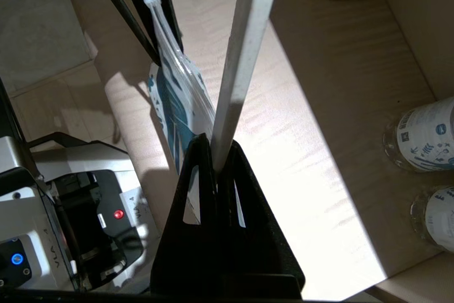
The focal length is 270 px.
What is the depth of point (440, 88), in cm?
30.4
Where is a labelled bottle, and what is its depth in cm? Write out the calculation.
Position in the image: (419, 136)
Edges: (420, 106), (420, 171)
Size in the image = 171 - 106 = 65 px
Actual size: about 6.6 cm
Depth = focal length * actual size / size in the image = 270 * 6.6 / 65 = 27.4 cm
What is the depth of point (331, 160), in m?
0.294
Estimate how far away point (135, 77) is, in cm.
29.8
